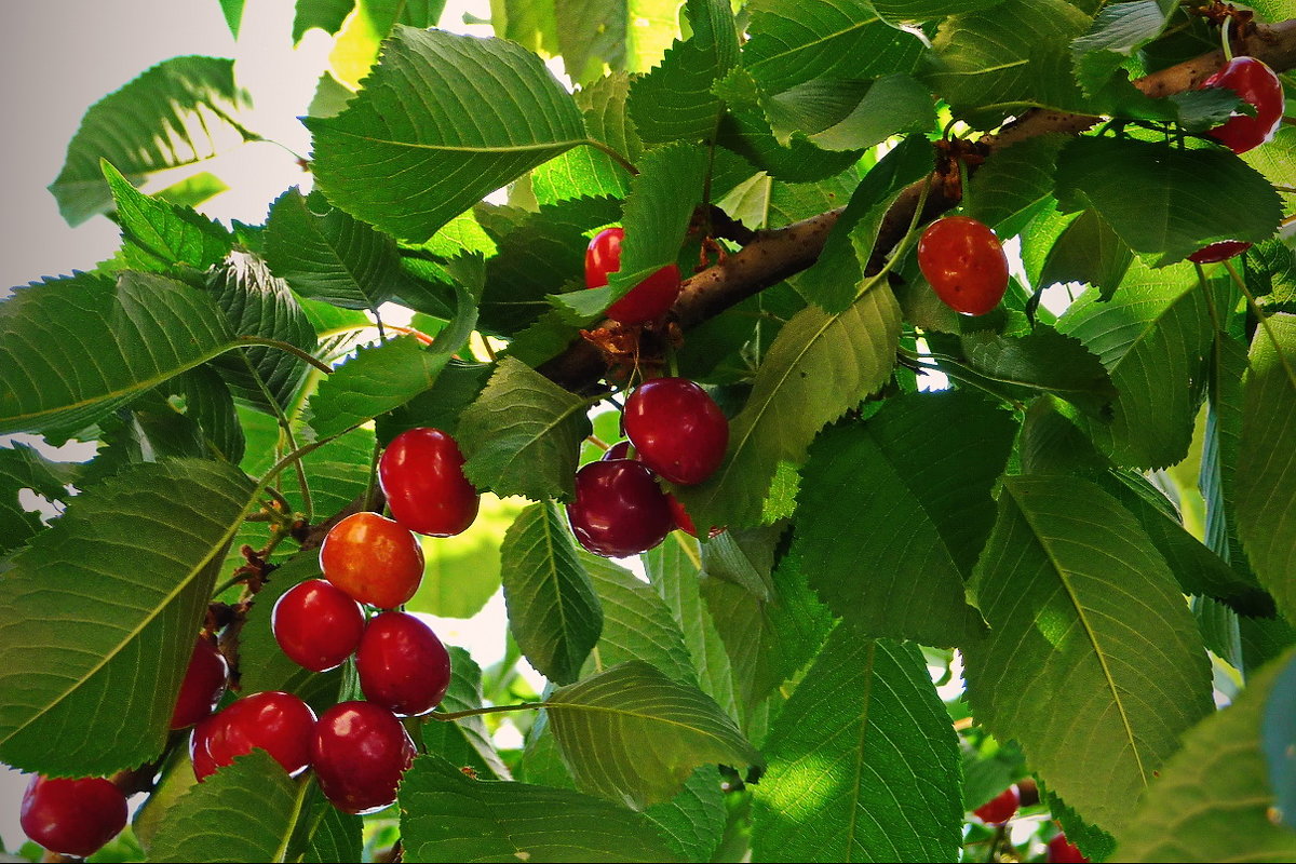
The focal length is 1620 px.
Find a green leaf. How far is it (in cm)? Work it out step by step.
Position in the image: (1082, 645)
Edges: (1041, 476), (1123, 824)
Span in pixels = sqrt((1123 - 1041)^2 + (824 - 476)^2) = 358 px
Physical span ≈ 6.5 cm
Distance from the camera = focal length * physical span / span in pixels = 1620 * 6.5 / 358 = 29.4 cm
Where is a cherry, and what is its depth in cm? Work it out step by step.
Position in the image: (254, 731)
Edges: (189, 746), (313, 720)
Span in pixels = sqrt((313 - 189)^2 + (746 - 720)^2) = 127 px
Physical span ≈ 2.4 cm
Distance from the camera = focal length * physical span / span in pixels = 1620 * 2.4 / 127 = 30.6 cm
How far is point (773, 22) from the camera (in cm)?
31.1
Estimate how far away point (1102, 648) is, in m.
0.296
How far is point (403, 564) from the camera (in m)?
0.312
